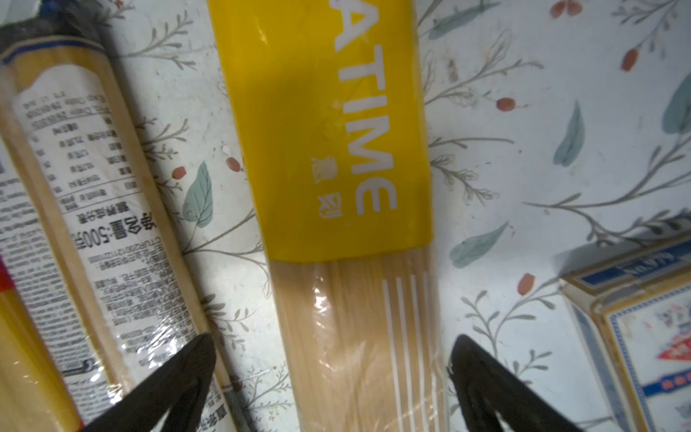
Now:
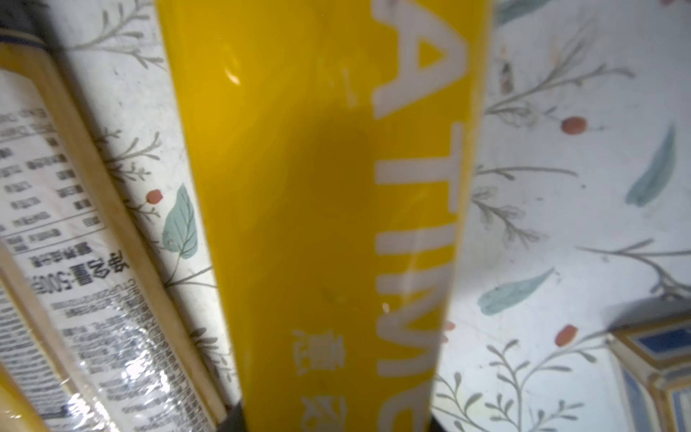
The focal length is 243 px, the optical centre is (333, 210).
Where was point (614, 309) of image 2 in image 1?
[561, 257]
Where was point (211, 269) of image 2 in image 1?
[222, 236]
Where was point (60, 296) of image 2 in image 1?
[98, 250]
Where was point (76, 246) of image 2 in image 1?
[117, 205]
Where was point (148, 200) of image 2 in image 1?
[173, 176]
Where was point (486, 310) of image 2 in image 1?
[457, 263]
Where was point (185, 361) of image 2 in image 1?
[196, 321]
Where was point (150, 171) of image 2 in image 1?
[177, 151]
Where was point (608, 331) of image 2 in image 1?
[559, 277]
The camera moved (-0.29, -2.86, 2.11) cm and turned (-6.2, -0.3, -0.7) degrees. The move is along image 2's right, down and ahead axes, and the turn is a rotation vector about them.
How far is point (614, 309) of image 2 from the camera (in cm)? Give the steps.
Match in image 1: (561, 257)
Lens distortion: small
Corrected for the turn = (561, 257) rotated by (6.2, 0.3, 0.7) degrees = (559, 233)
Parallax in y = 233 - 309 = -76 px
Pixels from centre = 233 - 210 = 23 px
Depth = (focal length · move down - pixels from centre · move ahead) / parallax = (243 · (-2.86) - 23 · 2.11) / (-76) = (-694.98 - 48.53) / (-76) = -743.51 / (-76) = 9.8 cm
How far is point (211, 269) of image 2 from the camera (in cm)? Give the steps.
Match in image 1: (222, 236)
Lens distortion: small
Corrected for the turn = (222, 236) rotated by (6.2, 0.3, 0.7) degrees = (224, 208)
Parallax in y = 208 - 269 = -61 px
Pixels from centre = 208 - 210 = -2 px
Depth = (focal length · move down - pixels from centre · move ahead) / parallax = (243 · (-2.86) - (-2) · 2.11) / (-61) = (-694.98 - (-4.22)) / (-61) = -690.76 / (-61) = 11.3 cm
